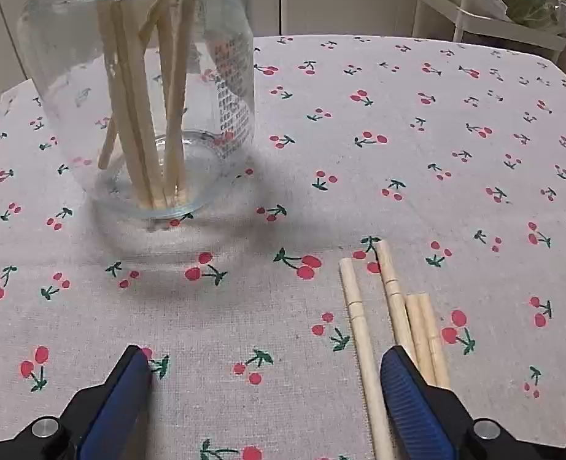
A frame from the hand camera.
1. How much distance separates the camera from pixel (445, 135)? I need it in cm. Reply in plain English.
From the viewpoint of this photo, pixel (445, 135) is 20.5 cm away.
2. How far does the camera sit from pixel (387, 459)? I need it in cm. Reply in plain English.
Pixel (387, 459) appears at a camera distance of 10.2 cm.
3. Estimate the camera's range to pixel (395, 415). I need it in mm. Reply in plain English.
In this image, the depth of pixel (395, 415) is roughly 103 mm.
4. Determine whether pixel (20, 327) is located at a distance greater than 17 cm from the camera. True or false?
false
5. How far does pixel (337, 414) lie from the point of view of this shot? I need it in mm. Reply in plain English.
In this image, the depth of pixel (337, 414) is roughly 113 mm.
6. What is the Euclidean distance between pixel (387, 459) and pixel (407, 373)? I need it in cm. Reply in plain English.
From pixel (387, 459) to pixel (407, 373) it is 3.2 cm.
